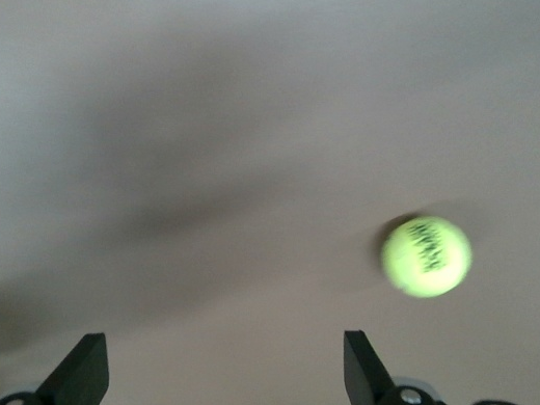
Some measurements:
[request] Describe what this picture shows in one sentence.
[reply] A slightly blurry yellow-green tennis ball with dark lettering sits on a plain greyish surface, with two black gripper fingers at the bottom edge.
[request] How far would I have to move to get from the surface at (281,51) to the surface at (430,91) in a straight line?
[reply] 12.9 centimetres
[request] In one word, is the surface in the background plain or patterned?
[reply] Plain
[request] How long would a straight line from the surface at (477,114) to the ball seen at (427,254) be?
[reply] 12.8 centimetres
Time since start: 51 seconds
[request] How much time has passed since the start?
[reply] 51 seconds have passed since the start.
